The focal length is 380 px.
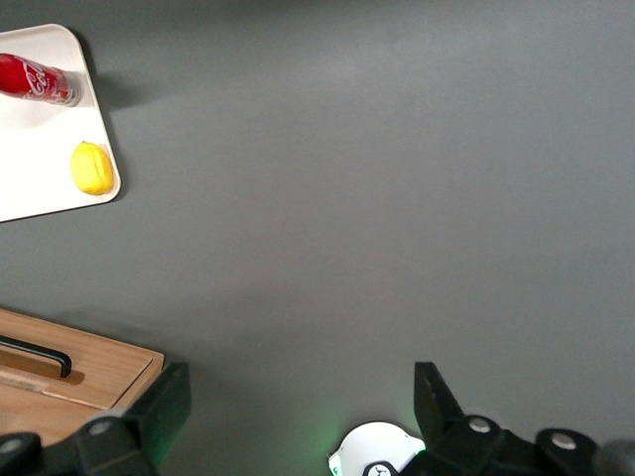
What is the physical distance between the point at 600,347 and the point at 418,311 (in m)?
0.371

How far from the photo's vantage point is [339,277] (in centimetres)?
67.7

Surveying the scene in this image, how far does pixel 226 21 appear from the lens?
1.898 feet

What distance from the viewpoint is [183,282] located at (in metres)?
0.669

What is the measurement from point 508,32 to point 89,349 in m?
0.853

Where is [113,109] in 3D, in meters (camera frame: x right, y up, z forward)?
(-0.331, 0.205, 0.602)

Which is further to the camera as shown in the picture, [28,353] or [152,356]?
[152,356]

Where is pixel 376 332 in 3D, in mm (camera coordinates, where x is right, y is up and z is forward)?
(100, -174, 704)

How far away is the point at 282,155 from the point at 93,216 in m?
0.334

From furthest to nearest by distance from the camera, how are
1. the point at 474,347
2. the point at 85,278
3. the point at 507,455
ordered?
the point at 474,347 > the point at 85,278 > the point at 507,455

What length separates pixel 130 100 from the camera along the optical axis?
0.600 m

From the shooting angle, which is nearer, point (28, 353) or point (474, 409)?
point (28, 353)

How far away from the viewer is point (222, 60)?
0.591 m

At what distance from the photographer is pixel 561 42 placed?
23.67 inches

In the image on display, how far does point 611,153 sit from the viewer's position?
0.644m

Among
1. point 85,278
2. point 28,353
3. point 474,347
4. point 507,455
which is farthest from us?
point 474,347

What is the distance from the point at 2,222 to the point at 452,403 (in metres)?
0.781

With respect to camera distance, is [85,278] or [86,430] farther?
[85,278]

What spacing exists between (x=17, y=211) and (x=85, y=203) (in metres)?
0.114

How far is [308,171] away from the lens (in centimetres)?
63.3

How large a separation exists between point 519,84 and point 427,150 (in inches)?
7.06

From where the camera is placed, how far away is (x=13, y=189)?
2.040ft

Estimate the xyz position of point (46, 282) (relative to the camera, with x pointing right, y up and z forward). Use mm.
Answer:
(-481, -76, 661)
